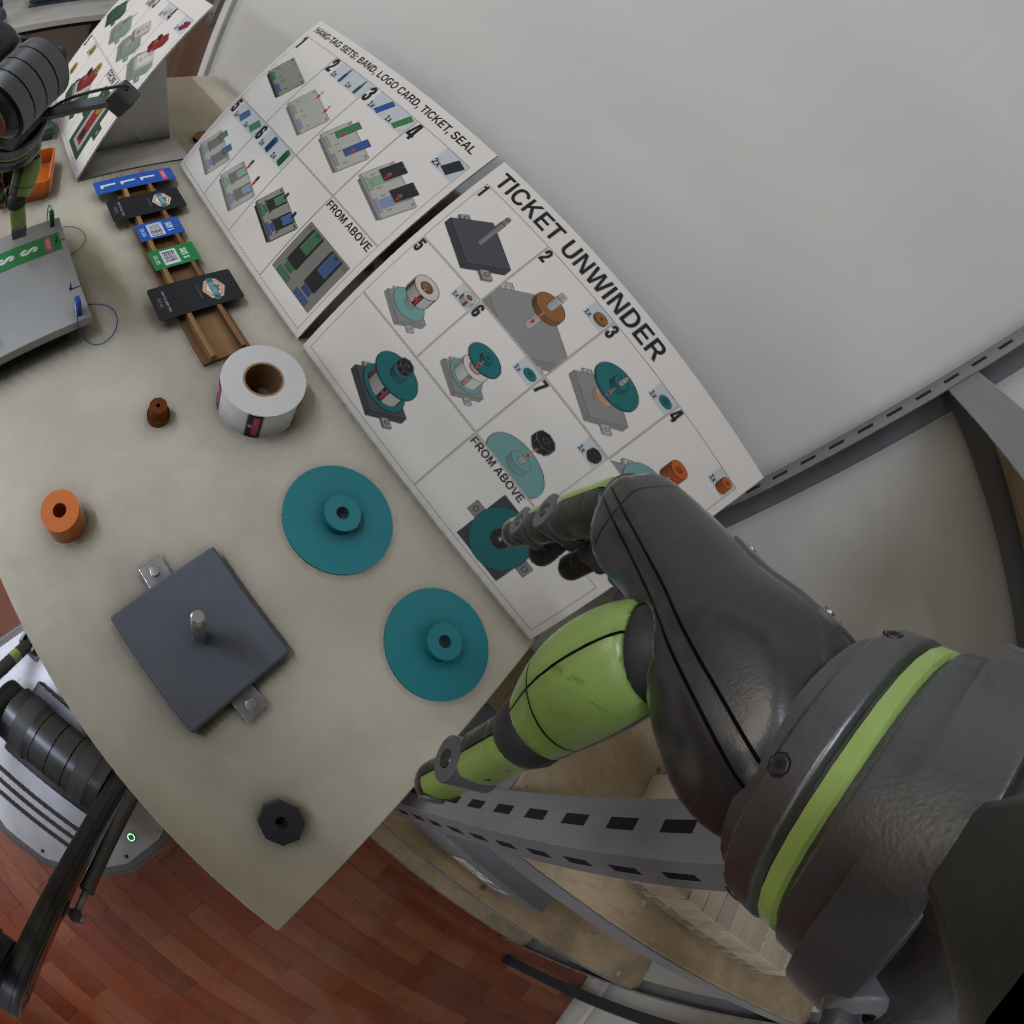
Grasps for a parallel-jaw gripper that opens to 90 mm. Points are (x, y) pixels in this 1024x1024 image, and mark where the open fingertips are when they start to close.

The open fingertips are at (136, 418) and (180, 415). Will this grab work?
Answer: Yes

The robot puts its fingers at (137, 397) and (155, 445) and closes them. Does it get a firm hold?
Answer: No

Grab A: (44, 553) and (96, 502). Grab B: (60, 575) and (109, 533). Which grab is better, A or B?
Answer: A

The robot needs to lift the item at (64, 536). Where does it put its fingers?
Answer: [[40, 539], [90, 502]]

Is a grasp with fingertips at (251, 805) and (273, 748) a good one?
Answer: No

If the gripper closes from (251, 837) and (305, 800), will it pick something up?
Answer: Yes

